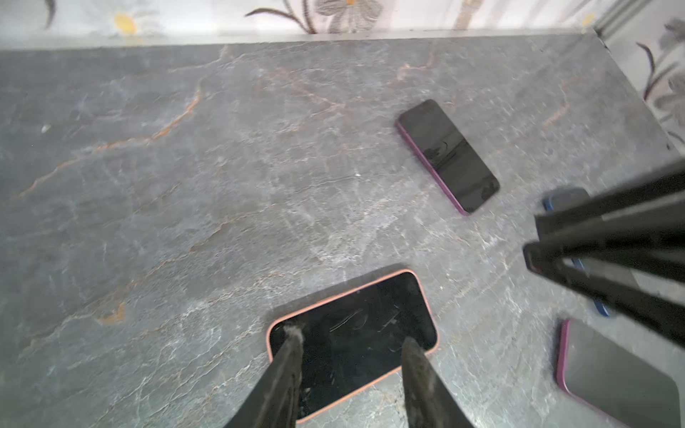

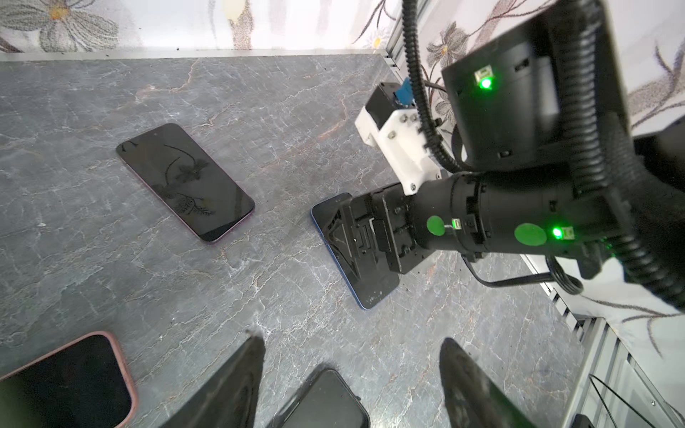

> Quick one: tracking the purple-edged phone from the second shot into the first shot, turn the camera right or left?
right
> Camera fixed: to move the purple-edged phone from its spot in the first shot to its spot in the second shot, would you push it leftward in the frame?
yes
